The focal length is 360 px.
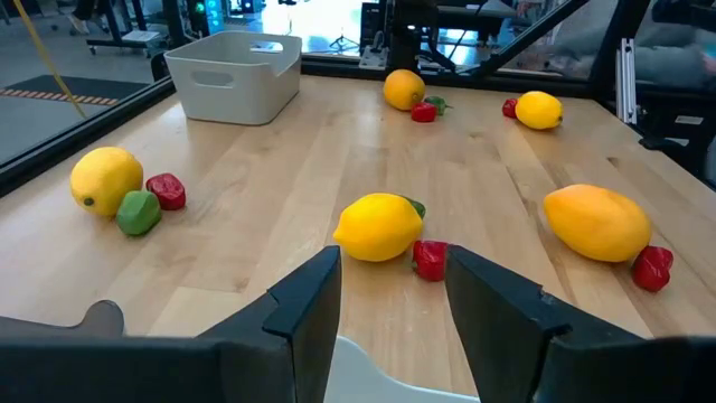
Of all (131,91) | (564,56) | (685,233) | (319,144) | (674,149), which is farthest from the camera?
(131,91)

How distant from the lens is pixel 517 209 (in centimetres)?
35.7

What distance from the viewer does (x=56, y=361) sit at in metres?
0.03

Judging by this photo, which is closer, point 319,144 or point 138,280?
point 138,280

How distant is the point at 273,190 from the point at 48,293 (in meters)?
0.19

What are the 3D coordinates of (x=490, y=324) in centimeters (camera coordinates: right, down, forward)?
(2.8, 2.5, 7.7)

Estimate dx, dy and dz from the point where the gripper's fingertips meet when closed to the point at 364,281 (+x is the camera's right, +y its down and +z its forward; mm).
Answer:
(-8, 37, 159)

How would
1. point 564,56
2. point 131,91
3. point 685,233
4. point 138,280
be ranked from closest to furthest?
point 138,280
point 685,233
point 564,56
point 131,91

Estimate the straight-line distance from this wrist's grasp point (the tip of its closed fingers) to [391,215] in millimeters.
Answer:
158

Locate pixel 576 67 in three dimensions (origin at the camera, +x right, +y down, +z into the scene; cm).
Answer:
(41.9, -26.8, 69.8)

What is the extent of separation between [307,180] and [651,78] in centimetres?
73.0

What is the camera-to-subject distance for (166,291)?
0.25m

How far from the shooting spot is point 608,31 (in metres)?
0.61

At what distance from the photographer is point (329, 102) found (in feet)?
1.91

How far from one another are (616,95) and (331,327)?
725 mm

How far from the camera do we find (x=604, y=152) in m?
0.48

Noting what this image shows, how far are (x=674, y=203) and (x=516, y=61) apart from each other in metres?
0.45

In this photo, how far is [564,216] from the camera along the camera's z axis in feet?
0.97

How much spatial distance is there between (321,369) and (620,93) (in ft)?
2.38

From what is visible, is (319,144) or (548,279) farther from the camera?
(319,144)

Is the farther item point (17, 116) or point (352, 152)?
point (17, 116)

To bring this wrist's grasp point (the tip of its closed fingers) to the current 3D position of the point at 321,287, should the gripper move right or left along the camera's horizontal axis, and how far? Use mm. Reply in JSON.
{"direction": "left", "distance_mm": 18}

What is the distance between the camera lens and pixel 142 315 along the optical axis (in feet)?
0.77

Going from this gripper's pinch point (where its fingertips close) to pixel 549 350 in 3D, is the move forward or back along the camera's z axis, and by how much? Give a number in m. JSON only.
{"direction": "back", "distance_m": 0.052}

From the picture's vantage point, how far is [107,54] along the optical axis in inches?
156.87

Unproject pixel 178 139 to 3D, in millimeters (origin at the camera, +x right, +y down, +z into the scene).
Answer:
(-226, -82, 446)

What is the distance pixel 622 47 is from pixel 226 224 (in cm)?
69.7
